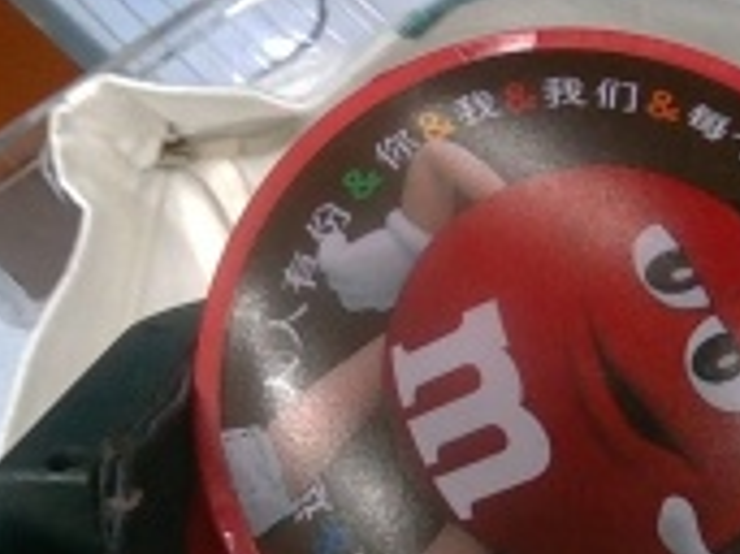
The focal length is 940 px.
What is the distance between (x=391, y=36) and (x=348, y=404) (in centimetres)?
10.2

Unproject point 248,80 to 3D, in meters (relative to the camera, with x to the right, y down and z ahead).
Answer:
(-0.038, -0.063, 0.310)

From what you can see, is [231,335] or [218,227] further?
[218,227]

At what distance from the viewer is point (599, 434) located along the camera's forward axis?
3.11 inches

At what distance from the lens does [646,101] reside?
84mm

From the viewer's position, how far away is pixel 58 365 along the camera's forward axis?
0.192 meters

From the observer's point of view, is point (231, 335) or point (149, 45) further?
point (149, 45)

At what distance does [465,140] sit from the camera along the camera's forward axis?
8.5 cm

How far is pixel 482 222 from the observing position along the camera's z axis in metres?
0.084

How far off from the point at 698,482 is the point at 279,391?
0.037m

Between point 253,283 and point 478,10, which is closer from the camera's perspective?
point 253,283

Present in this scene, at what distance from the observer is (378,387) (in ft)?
0.270

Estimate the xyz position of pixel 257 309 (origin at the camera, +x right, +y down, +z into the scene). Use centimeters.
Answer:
(-1.0, 0.3, 8.4)

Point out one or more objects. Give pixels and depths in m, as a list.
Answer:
- round red candy tin [582,396]: 0.080 m

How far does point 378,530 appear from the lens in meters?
0.079

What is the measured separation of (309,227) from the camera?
0.085 meters

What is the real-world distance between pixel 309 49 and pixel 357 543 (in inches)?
10.03

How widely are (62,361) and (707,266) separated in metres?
0.145
